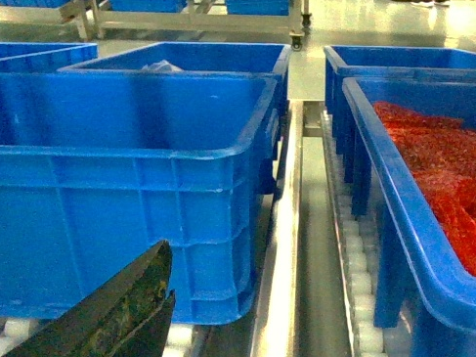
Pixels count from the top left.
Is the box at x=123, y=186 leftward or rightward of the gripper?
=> Left.
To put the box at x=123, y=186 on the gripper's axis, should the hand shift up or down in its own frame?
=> Down.
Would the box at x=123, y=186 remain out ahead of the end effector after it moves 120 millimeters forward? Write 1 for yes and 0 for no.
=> 1
